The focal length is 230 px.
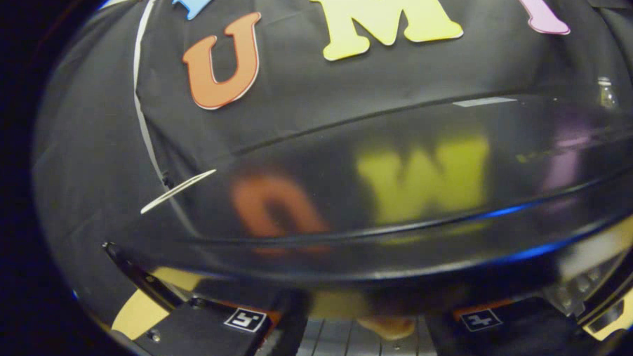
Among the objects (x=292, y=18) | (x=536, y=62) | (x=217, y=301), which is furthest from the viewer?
(x=292, y=18)

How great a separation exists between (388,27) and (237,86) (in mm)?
430

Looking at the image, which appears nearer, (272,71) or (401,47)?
(401,47)

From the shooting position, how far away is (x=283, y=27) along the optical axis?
47.7cm

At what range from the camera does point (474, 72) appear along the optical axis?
0.364 m

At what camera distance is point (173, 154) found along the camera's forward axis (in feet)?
2.237

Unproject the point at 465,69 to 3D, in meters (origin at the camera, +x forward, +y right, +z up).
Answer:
(0.372, 0.322, 0.285)

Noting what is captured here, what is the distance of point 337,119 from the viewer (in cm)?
51.3

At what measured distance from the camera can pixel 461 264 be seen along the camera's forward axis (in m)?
0.040

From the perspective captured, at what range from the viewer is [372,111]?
482 mm

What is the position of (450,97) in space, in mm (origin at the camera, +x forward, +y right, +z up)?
(409, 290, 208)

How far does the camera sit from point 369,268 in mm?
50

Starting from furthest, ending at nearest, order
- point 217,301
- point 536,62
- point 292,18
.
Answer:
point 292,18, point 536,62, point 217,301

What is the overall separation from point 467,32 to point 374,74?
0.892ft

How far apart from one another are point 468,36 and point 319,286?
60.5 centimetres

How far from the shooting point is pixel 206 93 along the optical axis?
0.582m

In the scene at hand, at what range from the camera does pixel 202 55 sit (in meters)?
0.545

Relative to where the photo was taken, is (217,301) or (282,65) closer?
(217,301)

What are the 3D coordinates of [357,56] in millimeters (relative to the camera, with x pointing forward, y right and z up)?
(453, 81, 324)

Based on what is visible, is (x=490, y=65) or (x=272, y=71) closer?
(x=490, y=65)

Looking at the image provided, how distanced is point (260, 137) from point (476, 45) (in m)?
0.606

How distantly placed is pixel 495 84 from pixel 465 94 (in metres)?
0.086

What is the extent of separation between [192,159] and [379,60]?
63.6cm
